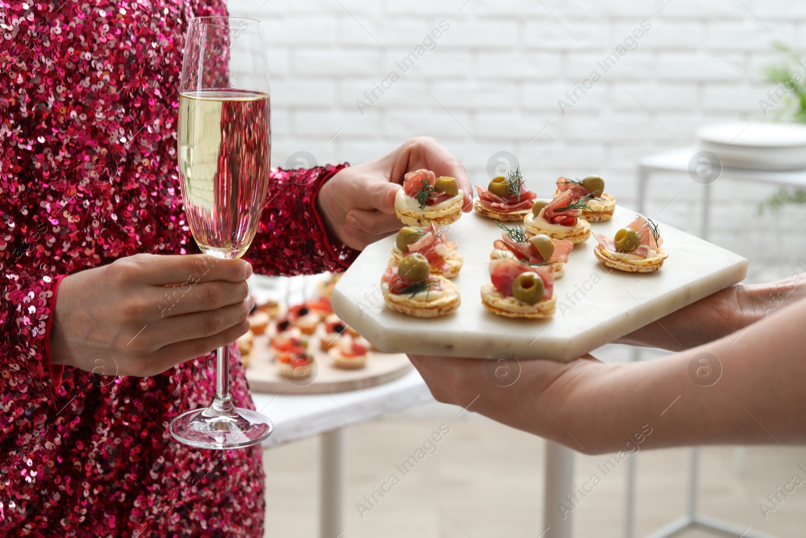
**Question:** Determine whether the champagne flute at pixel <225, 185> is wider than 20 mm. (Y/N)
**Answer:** Y.

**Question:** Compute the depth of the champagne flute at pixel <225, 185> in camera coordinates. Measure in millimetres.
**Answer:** Its depth is about 637 mm.

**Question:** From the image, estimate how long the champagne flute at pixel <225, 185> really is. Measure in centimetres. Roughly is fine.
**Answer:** It's 24 cm long.

